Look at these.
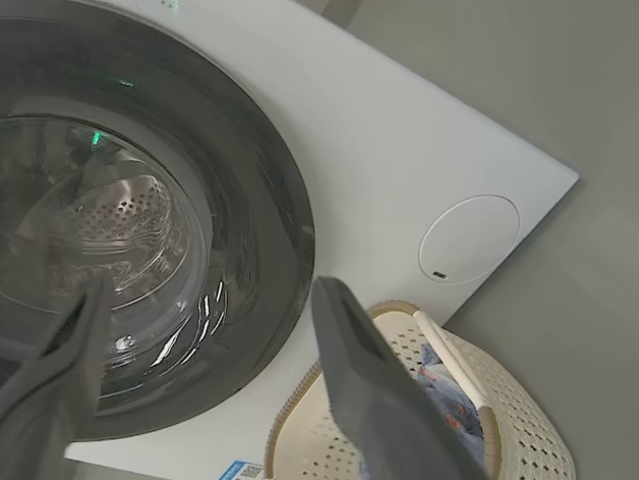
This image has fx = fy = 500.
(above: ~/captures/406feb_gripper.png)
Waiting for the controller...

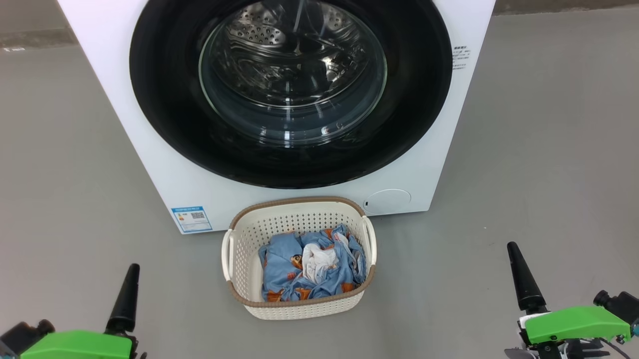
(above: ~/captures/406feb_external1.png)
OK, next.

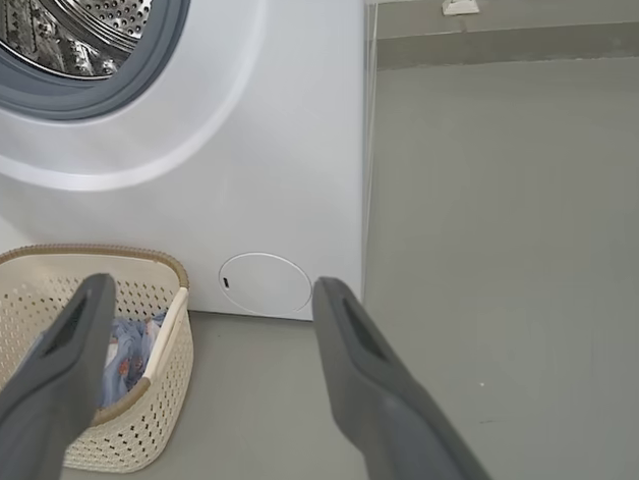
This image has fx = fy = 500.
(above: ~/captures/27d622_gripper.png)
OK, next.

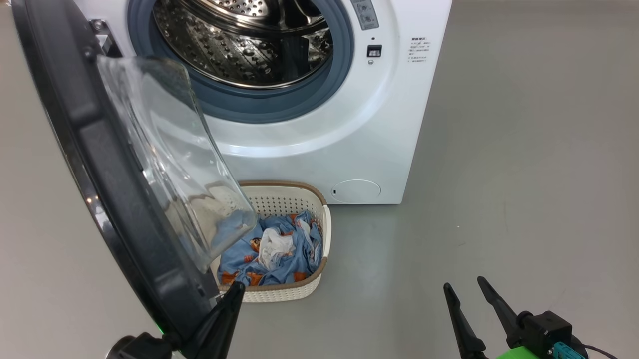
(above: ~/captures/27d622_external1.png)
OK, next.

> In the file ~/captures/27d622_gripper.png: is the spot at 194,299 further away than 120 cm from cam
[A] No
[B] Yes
[A] No
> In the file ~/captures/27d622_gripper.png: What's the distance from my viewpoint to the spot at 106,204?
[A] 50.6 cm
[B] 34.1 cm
[A] 50.6 cm
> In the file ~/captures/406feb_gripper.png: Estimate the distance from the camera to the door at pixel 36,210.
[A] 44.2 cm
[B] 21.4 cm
[A] 44.2 cm
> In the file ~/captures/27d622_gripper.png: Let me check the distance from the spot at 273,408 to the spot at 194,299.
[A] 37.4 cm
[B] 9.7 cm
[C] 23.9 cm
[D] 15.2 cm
[D] 15.2 cm
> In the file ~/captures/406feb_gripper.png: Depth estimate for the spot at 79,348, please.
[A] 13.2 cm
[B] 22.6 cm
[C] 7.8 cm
[C] 7.8 cm
